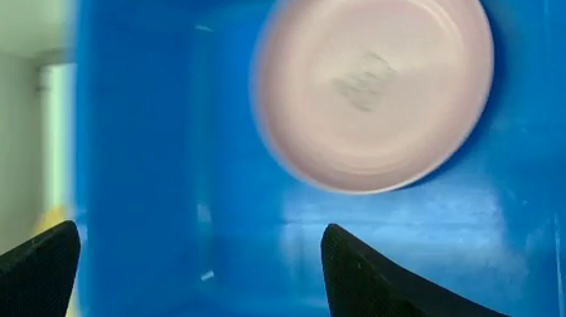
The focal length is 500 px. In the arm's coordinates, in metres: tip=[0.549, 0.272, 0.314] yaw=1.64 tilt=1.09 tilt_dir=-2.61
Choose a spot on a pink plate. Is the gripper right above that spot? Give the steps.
Pink plate: at (373, 78)
Going straight down, the gripper lands at: (457, 210)
Error right in the image ≈ -0.058 m
Error up in the image ≈ 0.105 m
Image right, in the arm's axes = (cos(yaw), sin(yaw)) = (cos(1.64), sin(1.64)) = (-0.069, 0.998)
Image up, in the arm's axes = (-sin(yaw), cos(yaw)) = (-0.998, -0.069)
Move = error right × image right + error up × image up = -0.058 × (-0.069, 0.998) + 0.105 × (-0.998, -0.069) = (-0.101, -0.065) m
Goal = tip + move = (0.549, 0.272) + (-0.101, -0.065) = (0.448, 0.207) m
Length of the move = √((-0.101)² + (-0.065)²) = 0.120 m
Lined up (within 0.02 m)? 0.120 ≥ 0.02, so no
